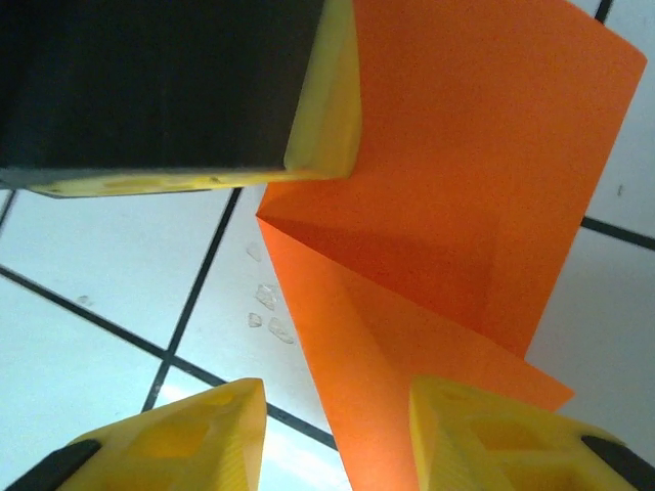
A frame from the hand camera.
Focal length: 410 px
distance, fingertips to the paper seen at [461, 174] (cm) = 8.2
